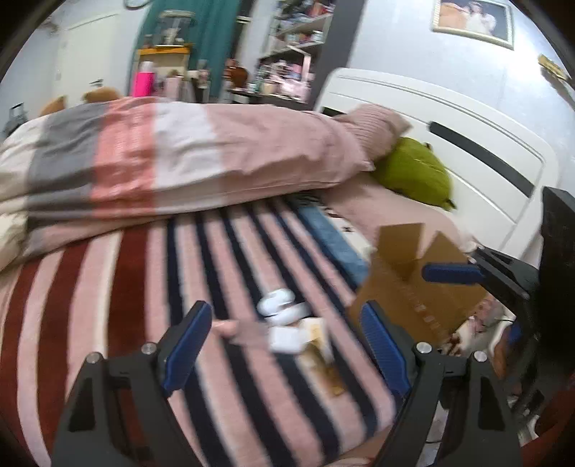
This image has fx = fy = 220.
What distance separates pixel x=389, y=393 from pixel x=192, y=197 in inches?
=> 21.5
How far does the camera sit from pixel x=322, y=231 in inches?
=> 22.7
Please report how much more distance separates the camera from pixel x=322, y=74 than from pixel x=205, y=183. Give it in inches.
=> 29.3
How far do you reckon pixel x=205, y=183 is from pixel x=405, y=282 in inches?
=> 18.9
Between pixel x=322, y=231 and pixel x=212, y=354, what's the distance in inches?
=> 16.2
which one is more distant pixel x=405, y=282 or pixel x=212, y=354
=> pixel x=405, y=282
